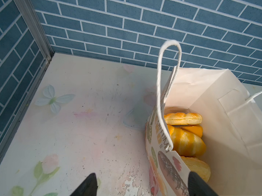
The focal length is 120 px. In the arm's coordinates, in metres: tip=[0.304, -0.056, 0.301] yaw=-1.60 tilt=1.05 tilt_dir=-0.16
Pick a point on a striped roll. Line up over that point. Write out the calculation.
Striped roll: pixel (185, 140)
Where the gripper would land: (116, 188)
Gap right in the picture ≈ 0.117 m
Gap up in the picture ≈ 0.070 m
Picture right, in the arm's axes = (cos(yaw), sin(yaw)) = (cos(-1.60), sin(-1.60)) = (-0.029, -1.000)
Picture up, in the arm's axes = (-sin(yaw), cos(yaw)) = (1.000, -0.029)
Move = gap right × picture right + gap up × picture up = 0.117 × (-0.029, -1.000) + 0.070 × (1.000, -0.029) = (0.067, -0.119) m
Goal = tip + move = (0.304, -0.056) + (0.067, -0.119) = (0.371, -0.175) m
Distance to move = √(0.067² + (-0.119)²) = 0.137 m
Lined up already (within 0.02 m)? 0.137 ≥ 0.02, so no
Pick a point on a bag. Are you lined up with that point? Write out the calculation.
Bag: pixel (236, 120)
Where the gripper would land: (116, 188)
Gap right in the picture ≈ 0.185 m
Gap up in the picture ≈ 0.088 m
Picture right, in the arm's axes = (cos(yaw), sin(yaw)) = (cos(-1.60), sin(-1.60)) = (-0.029, -1.000)
Picture up, in the arm's axes = (-sin(yaw), cos(yaw)) = (1.000, -0.029)
Move = gap right × picture right + gap up × picture up = 0.185 × (-0.029, -1.000) + 0.088 × (1.000, -0.029) = (0.083, -0.188) m
Goal = tip + move = (0.304, -0.056) + (0.083, -0.188) = (0.387, -0.244) m
Distance to move = √(0.083² + (-0.188)²) = 0.206 m
Lined up (within 0.02 m)? 0.206 ≥ 0.02, so no
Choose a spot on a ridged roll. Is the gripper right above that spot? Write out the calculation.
Ridged roll: pixel (183, 118)
Where the gripper would land: (116, 188)
Gap right in the picture ≈ 0.125 m
Gap up in the picture ≈ 0.120 m
Picture right, in the arm's axes = (cos(yaw), sin(yaw)) = (cos(-1.60), sin(-1.60)) = (-0.029, -1.000)
Picture up, in the arm's axes = (-sin(yaw), cos(yaw)) = (1.000, -0.029)
Move = gap right × picture right + gap up × picture up = 0.125 × (-0.029, -1.000) + 0.120 × (1.000, -0.029) = (0.116, -0.128) m
Goal = tip + move = (0.304, -0.056) + (0.116, -0.128) = (0.420, -0.184) m
Distance to move = √(0.116² + (-0.128)²) = 0.173 m
Lined up (within 0.02 m)? 0.173 ≥ 0.02, so no
